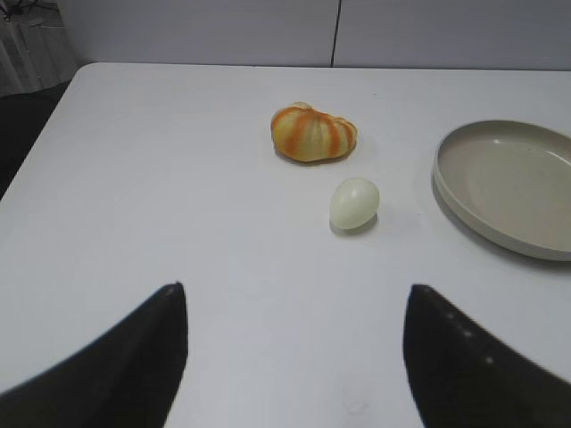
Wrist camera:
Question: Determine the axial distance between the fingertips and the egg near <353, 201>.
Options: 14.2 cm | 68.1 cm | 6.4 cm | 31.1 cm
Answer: 31.1 cm

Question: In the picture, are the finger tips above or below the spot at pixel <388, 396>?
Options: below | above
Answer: above

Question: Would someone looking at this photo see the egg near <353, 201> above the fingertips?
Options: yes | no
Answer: yes

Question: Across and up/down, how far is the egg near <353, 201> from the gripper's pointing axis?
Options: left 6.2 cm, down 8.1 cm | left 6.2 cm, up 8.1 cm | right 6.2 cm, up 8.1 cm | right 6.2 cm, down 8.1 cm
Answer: right 6.2 cm, down 8.1 cm

